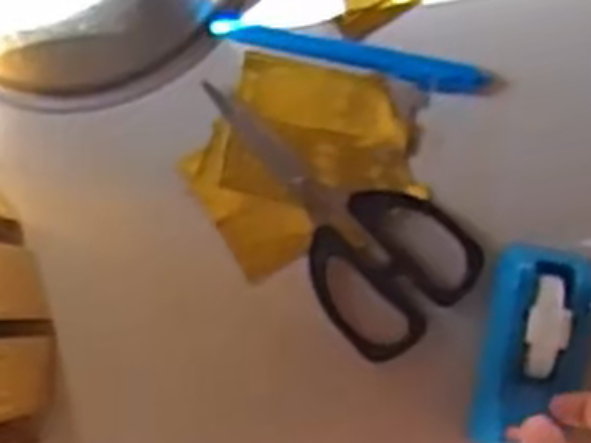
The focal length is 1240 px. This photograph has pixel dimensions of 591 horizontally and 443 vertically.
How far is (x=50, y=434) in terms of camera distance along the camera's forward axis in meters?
0.73

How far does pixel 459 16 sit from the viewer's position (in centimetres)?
72.2

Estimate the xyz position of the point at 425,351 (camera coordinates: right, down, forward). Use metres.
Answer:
(0.075, 0.075, 0.715)

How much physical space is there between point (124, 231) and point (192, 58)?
0.11 meters

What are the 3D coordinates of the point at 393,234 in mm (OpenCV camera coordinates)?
(56, 7, 713)

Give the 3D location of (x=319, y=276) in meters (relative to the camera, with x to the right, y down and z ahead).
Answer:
(0.014, 0.032, 0.723)

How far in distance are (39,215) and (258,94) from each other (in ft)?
0.49

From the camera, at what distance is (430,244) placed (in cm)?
71.1

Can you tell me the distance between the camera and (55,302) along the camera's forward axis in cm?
73.2

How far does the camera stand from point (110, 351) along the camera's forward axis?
729 millimetres

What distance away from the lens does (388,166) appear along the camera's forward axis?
710 mm

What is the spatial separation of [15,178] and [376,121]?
217 mm

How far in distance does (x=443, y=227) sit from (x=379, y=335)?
7.2 cm

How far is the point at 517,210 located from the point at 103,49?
10.16 inches

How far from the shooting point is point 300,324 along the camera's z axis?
2.384ft

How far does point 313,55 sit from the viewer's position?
72.6 cm

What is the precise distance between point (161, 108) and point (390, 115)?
0.13m

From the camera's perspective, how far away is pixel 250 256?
725 millimetres
